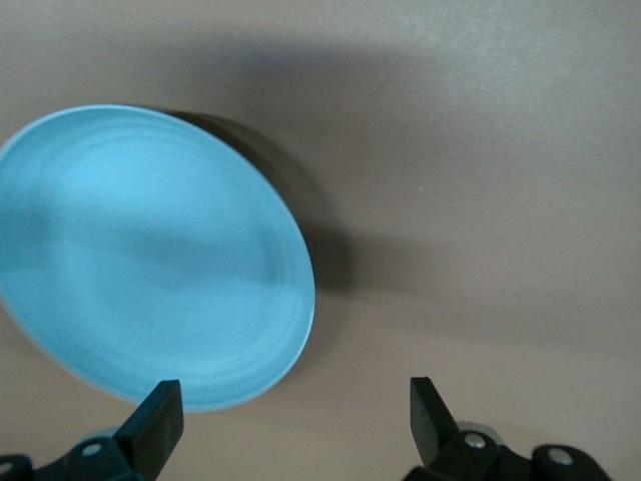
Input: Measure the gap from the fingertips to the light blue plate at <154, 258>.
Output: Approximately 0.138 m.
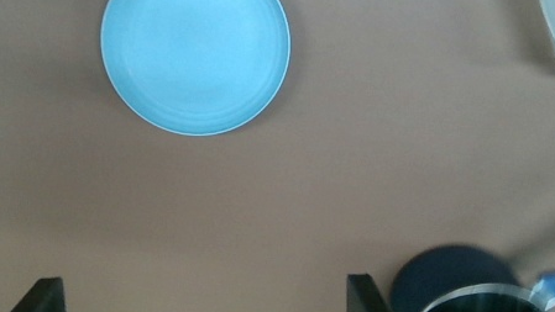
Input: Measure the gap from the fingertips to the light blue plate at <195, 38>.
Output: Approximately 0.386 m.
